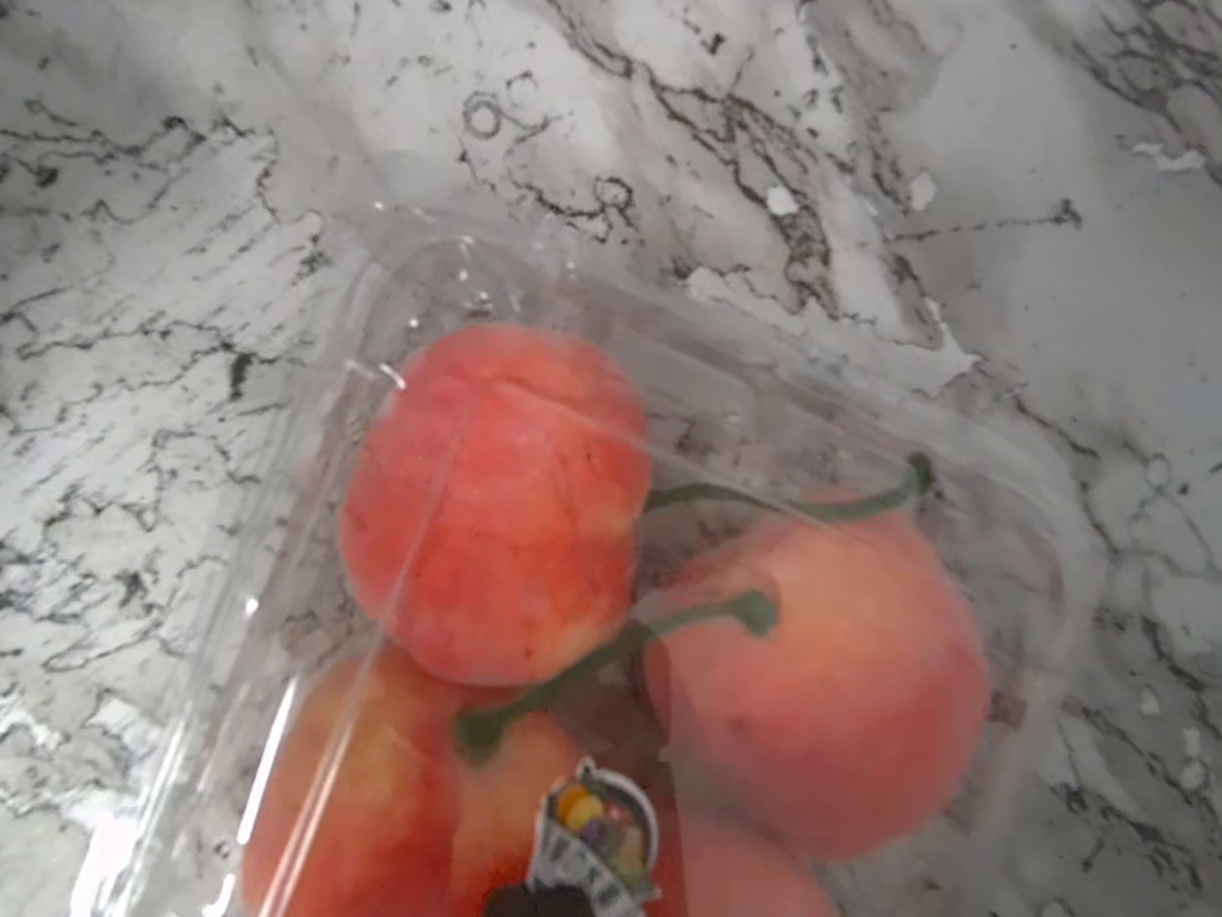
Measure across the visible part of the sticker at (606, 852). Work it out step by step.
Physical size ≈ 1.7 cm
Endpoints: (543, 801), (660, 895)
Apparent size = √((660 - 543)² + (895 - 801)²) = 150 px
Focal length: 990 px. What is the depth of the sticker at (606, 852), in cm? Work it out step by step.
Depth = focal length · physical size / apparent size = 990 · 1.7 / 150 = 11.2 cm
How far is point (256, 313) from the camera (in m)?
0.15
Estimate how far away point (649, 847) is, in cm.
11.4
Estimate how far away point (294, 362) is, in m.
0.15
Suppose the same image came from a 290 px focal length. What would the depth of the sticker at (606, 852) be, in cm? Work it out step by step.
Depth = focal length · physical size / apparent size = 290 · 1.7 / 150 = 3.3 cm
